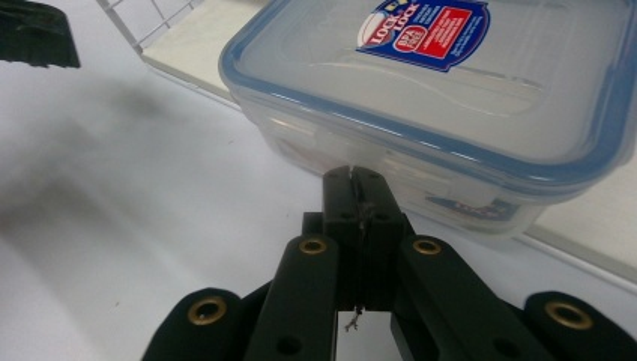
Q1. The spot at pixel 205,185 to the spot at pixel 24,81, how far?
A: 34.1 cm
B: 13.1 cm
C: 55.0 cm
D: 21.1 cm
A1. D

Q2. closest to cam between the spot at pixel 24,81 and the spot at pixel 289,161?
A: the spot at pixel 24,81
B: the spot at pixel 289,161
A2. B

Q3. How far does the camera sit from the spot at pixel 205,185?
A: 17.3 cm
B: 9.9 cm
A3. A

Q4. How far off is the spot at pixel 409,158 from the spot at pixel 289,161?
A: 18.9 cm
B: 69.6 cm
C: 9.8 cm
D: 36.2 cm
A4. C

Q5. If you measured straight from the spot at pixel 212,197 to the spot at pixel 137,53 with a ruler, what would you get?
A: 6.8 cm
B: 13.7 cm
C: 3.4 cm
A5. B

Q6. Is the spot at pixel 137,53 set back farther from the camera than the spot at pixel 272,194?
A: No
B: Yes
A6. B

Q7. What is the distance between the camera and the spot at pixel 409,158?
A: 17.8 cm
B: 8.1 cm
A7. B

